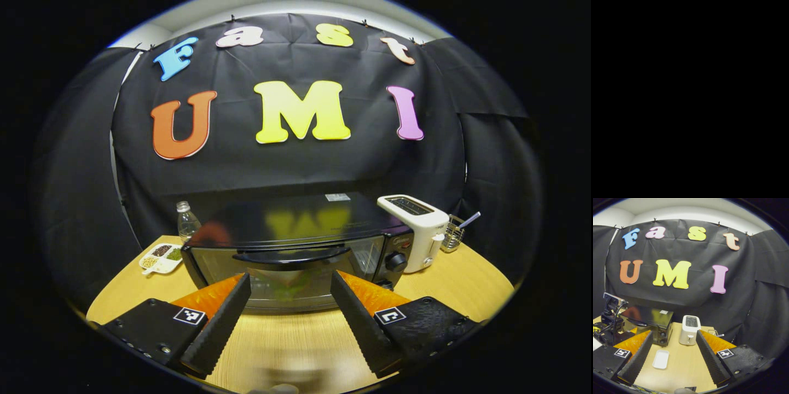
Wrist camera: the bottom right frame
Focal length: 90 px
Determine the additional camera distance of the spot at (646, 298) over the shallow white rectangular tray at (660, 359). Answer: 463mm.
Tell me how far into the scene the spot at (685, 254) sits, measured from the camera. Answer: 744mm.
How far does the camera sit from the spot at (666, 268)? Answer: 767mm.
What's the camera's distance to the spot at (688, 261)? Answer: 760mm.
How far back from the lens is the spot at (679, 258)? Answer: 753mm.
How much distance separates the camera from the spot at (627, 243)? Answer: 615mm.
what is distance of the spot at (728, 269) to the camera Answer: 765mm.
